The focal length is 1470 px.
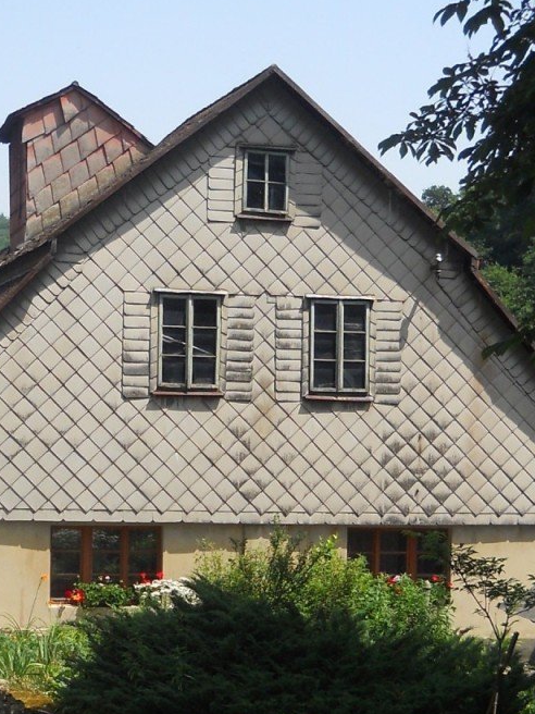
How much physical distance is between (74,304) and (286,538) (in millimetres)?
5012

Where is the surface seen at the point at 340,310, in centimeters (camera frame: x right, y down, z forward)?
(120, -74, 2482)

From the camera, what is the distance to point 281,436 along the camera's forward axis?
24307mm

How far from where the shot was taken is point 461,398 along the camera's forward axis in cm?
2538

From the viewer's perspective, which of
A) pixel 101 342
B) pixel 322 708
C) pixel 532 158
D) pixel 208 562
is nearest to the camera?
pixel 532 158

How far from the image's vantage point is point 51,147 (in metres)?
26.6

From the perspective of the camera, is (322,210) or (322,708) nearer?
(322,708)

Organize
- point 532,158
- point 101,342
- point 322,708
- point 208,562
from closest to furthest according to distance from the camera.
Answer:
point 532,158
point 322,708
point 208,562
point 101,342

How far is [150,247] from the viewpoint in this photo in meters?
23.6

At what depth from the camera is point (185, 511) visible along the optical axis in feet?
77.0

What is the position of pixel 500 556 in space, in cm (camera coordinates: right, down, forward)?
(406, 349, 2583)

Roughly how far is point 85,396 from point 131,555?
106 inches

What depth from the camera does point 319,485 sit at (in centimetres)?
2441

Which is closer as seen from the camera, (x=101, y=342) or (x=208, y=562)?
(x=208, y=562)

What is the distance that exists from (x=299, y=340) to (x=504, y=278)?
32.9m

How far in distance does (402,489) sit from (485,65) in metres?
15.2

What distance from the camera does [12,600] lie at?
73.5ft

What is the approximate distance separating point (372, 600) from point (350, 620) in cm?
521

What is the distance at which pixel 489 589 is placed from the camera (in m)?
11.9

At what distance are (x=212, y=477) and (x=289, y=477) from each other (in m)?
1.35

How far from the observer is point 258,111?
79.9 feet

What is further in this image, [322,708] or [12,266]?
[12,266]

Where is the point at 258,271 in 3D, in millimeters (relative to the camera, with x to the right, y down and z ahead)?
(-167, -1373, 24393)
